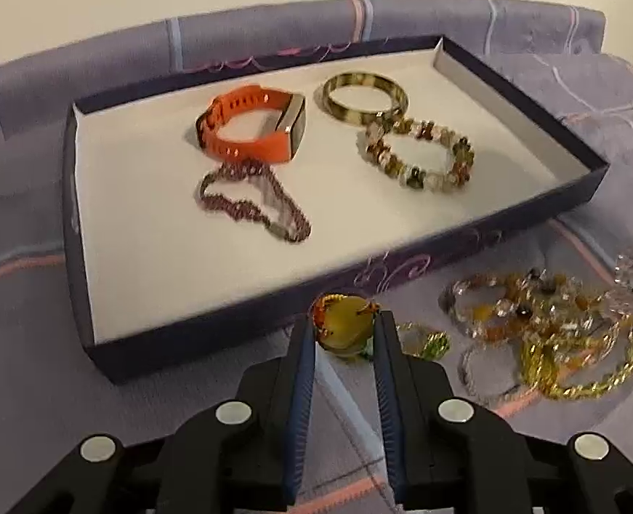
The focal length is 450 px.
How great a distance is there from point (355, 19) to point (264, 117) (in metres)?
0.16

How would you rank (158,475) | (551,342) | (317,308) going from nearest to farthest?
(158,475)
(317,308)
(551,342)

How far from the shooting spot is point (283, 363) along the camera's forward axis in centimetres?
9.9

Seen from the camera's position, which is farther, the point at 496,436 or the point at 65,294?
the point at 65,294

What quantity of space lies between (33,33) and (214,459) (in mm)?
349

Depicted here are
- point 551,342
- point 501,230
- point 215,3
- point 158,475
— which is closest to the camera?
point 158,475

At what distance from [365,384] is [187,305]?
83 millimetres

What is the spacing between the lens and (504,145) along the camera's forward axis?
28.4 centimetres

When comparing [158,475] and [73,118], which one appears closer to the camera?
[158,475]

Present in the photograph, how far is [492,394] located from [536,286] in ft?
0.22

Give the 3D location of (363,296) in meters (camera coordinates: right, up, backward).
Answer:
(0.020, -0.017, -0.197)

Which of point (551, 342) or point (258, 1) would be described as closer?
point (551, 342)

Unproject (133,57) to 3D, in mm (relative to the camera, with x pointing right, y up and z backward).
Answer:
(-144, 150, -300)

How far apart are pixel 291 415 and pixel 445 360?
0.12 meters

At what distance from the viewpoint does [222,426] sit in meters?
0.08

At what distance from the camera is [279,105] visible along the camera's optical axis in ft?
0.92

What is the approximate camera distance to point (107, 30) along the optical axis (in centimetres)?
29.4

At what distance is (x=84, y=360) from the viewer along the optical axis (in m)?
0.17

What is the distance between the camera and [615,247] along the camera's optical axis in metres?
0.23

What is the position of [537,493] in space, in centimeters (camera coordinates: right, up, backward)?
(3.9, -4.4, -6.6)

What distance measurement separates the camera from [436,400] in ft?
0.28

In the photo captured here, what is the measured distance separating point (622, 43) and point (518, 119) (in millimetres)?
543

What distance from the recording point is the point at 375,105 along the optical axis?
0.30 m
